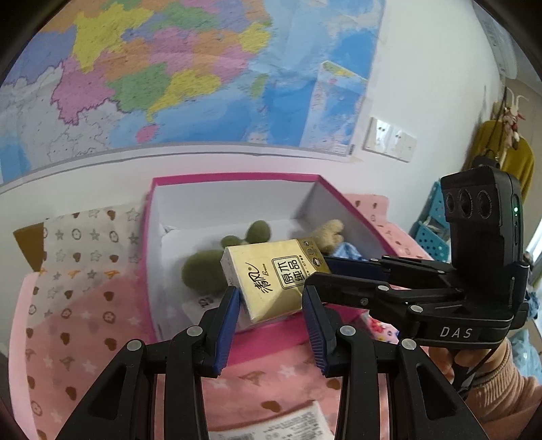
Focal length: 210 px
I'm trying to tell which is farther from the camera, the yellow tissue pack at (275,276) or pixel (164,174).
pixel (164,174)
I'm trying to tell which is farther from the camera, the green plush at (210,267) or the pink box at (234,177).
the pink box
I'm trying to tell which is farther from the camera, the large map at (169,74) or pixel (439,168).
pixel (439,168)
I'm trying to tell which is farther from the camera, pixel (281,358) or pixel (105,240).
pixel (105,240)
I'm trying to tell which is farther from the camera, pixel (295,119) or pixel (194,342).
pixel (295,119)
